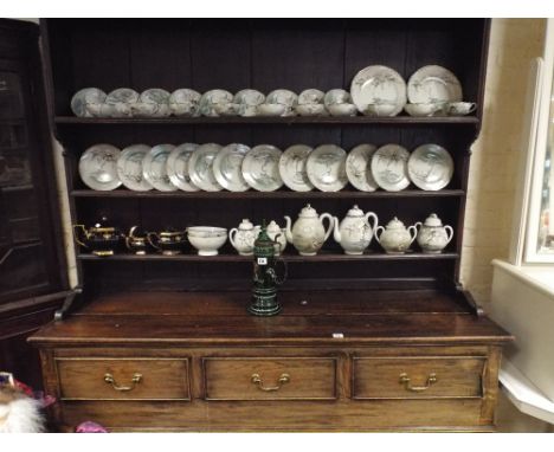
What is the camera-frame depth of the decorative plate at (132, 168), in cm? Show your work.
Edges: (136, 144), (136, 191)
Physical span across the line of sight ~ 19.6 cm
Apparent span = 191 - 144 = 47 px
Focal length ~ 410 px
Depth = focal length * physical span / apparent span = 410 * 19.6 / 47 = 171.0 cm
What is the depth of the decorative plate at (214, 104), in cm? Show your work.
Edges: (199, 103), (232, 103)
Physical span across the line of sight ~ 13.8 cm
Apparent span = 232 - 199 = 33 px
Depth = focal length * physical span / apparent span = 410 * 13.8 / 33 = 171.5 cm
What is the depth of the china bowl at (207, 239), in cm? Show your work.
Edges: (187, 237), (227, 237)
Physical span across the line of sight ~ 16.6 cm
Apparent span = 227 - 187 = 40 px
Depth = focal length * physical span / apparent span = 410 * 16.6 / 40 = 170.2 cm
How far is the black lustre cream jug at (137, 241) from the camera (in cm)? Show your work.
Edges: (136, 225), (136, 254)
Physical span across the line of sight ~ 12.3 cm
Apparent span = 254 - 225 = 29 px
Depth = focal length * physical span / apparent span = 410 * 12.3 / 29 = 173.9 cm
